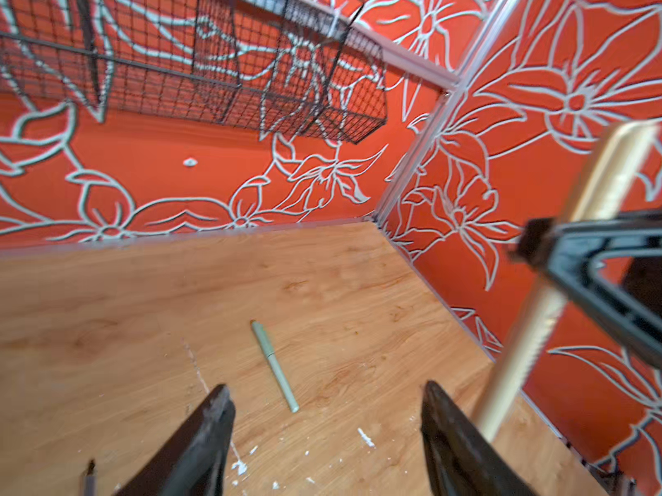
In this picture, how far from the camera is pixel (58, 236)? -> 16.8in.
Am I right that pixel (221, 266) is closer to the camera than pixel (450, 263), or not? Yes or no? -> Yes.
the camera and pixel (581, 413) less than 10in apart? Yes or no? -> No.
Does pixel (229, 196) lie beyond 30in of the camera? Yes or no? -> No.
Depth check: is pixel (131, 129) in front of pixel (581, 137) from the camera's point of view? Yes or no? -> Yes.
